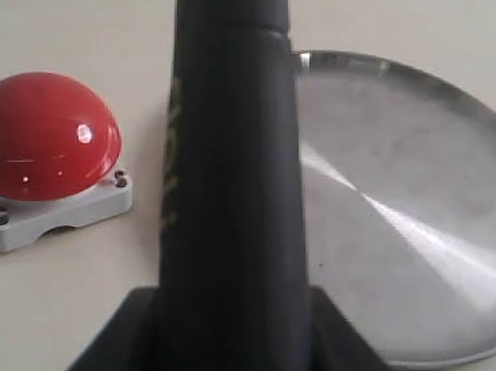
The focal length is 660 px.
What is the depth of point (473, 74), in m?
0.569
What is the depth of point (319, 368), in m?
0.089
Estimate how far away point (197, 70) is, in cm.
10.6
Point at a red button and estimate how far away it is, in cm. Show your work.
Location: (38, 138)
Edges: (38, 73), (38, 200)
Apparent span = 200 - 73 = 127 px
Real span ≈ 7.8 cm
Distance = focal length * real span / apparent span = 660 * 7.8 / 127 = 40.5 cm
